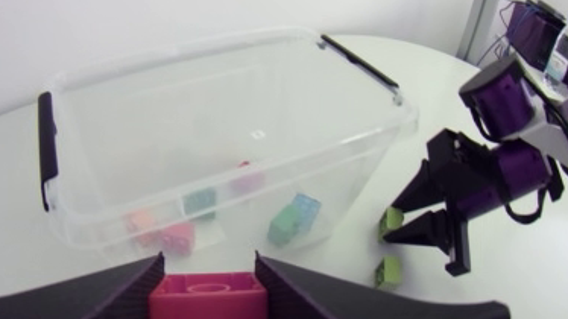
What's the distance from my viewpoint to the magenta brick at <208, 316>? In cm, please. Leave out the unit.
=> 8.3
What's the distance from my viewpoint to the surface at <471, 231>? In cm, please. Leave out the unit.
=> 42.4
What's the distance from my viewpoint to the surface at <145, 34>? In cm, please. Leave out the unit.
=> 57.1
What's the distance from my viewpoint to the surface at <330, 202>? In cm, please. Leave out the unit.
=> 31.7
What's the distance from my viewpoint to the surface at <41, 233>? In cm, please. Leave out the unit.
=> 31.9
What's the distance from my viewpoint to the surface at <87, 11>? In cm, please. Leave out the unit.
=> 47.5
